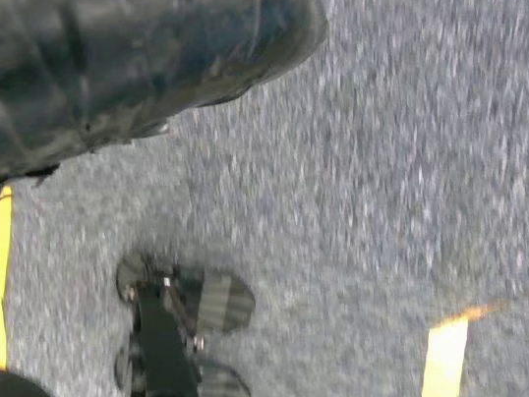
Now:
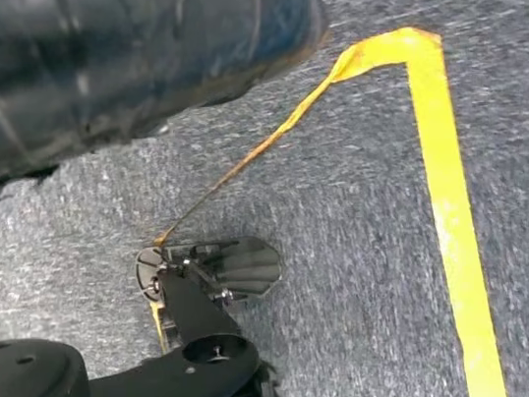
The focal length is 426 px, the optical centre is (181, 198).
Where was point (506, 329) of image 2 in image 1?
out of view
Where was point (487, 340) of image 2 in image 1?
out of view
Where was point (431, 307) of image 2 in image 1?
out of view
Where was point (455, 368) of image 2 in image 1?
out of view
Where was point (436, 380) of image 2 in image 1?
out of view
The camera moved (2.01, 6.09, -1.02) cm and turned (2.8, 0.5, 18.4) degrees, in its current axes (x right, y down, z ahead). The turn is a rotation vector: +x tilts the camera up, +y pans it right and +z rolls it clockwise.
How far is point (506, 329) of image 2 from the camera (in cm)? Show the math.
In image 1: out of view, so can't triangulate
Estimated depth ≈ 22.0 cm
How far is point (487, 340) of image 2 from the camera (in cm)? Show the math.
In image 1: out of view, so can't triangulate
Estimated depth ≈ 22.3 cm
